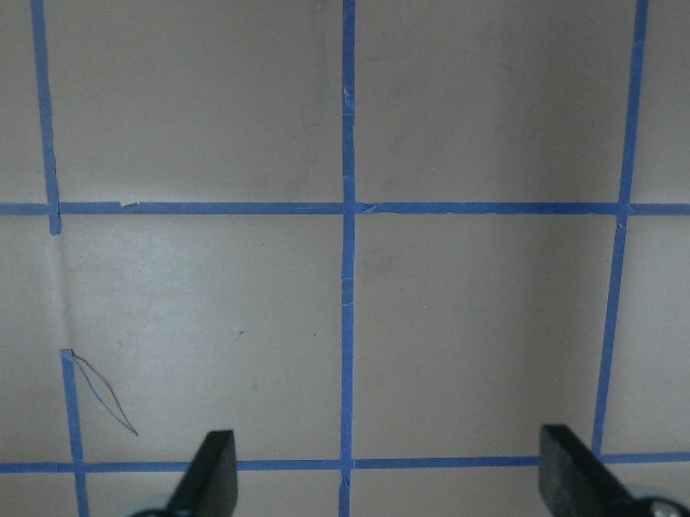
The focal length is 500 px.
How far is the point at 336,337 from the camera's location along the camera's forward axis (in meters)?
0.45

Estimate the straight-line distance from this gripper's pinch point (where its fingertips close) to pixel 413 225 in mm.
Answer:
286

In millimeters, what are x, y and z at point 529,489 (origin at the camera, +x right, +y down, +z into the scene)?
(176, 223, 481)

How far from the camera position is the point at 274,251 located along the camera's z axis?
16.89 inches

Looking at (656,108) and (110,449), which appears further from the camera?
(110,449)

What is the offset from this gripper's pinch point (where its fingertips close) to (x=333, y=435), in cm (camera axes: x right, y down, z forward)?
(-2.4, 10.6, 30.3)

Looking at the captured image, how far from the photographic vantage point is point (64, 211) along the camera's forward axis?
1.366 feet

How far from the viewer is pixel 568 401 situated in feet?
1.53

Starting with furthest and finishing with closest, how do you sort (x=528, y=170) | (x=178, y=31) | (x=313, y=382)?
(x=313, y=382) > (x=528, y=170) > (x=178, y=31)

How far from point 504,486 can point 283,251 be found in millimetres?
308

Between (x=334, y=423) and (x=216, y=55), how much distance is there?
333 millimetres

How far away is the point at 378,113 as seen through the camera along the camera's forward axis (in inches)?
16.18

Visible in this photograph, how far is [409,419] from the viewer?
0.46 meters

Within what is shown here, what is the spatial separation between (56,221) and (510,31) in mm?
403

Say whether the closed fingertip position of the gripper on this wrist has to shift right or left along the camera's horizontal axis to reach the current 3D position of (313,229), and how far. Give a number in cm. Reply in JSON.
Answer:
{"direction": "left", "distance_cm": 4.1}

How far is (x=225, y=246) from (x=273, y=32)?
0.18m

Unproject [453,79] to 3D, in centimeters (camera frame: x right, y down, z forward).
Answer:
(8.6, -14.6, 40.8)

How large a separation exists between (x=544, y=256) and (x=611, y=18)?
20.0 centimetres

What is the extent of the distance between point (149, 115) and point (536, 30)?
320mm

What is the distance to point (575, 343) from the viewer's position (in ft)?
1.49

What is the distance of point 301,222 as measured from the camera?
0.42m

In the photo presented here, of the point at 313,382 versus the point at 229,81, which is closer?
the point at 229,81

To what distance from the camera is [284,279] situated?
1.423 feet

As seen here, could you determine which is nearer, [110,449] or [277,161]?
[277,161]

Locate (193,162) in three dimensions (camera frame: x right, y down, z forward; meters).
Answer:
(-0.126, -0.079, 0.413)

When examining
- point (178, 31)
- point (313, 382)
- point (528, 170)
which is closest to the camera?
point (178, 31)

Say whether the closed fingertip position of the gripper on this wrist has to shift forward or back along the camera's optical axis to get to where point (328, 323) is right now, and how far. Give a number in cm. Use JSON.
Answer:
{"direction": "forward", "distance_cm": 28.3}
